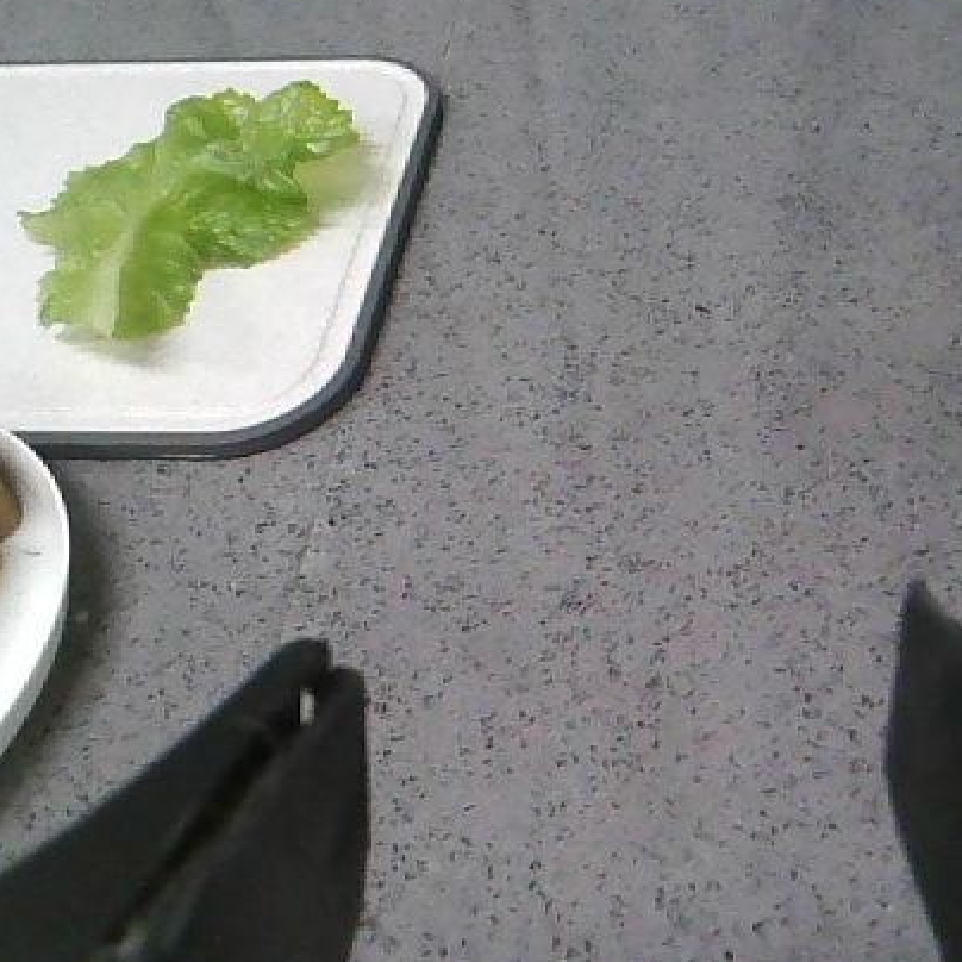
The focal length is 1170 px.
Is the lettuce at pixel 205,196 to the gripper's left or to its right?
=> Left
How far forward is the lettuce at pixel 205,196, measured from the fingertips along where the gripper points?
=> 35.2 cm
